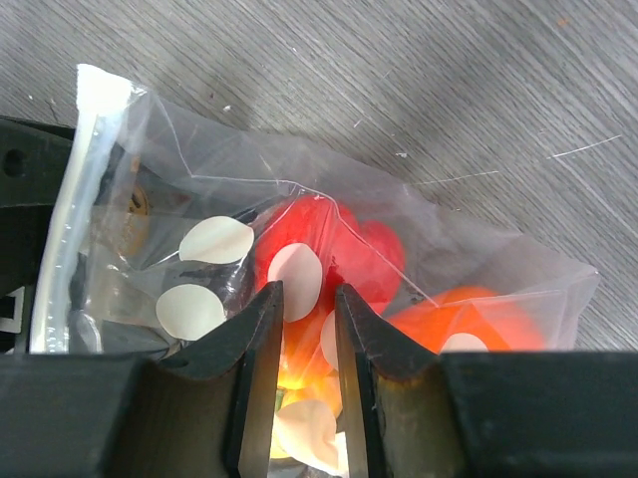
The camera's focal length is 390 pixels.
Which one is deeper in the image, pixel (30, 155) or pixel (284, 76)?
A. pixel (30, 155)
B. pixel (284, 76)
B. pixel (284, 76)

What's the camera's distance to pixel (579, 215)?
A. 38.7 centimeters
B. 55.8 centimeters
C. 26.9 centimeters
D. 18.6 centimeters
D. 18.6 centimeters

Tell me the distance between pixel (30, 155) and pixel (586, 236).
A. 38.9 centimeters
B. 13.5 centimeters
C. 22.9 centimeters
C. 22.9 centimeters

In this picture, how far from the camera is pixel (519, 140)?
A. 32.4 centimeters
B. 17.8 centimeters
B. 17.8 centimeters

